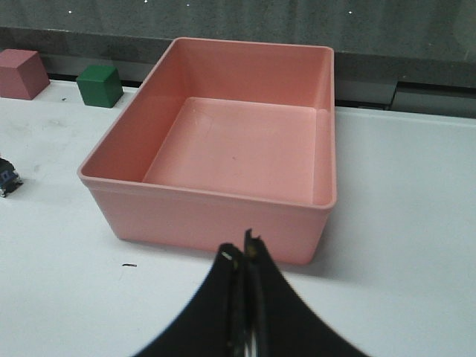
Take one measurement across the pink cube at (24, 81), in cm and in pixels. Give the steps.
True size ~ 8.0 cm
Edge pixels: (24, 50), (24, 99)
Size in the image = 99 - 50 = 49 px
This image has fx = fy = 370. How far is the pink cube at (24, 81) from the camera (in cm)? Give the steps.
Depth = focal length * true size / size in the image = 370 * 8.0 / 49 = 60.4 cm
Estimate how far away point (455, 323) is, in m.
0.342
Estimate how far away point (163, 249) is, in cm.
40.5
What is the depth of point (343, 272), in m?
0.382
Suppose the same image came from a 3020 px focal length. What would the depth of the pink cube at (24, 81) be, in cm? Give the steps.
Depth = focal length * true size / size in the image = 3020 * 8.0 / 49 = 493.1 cm
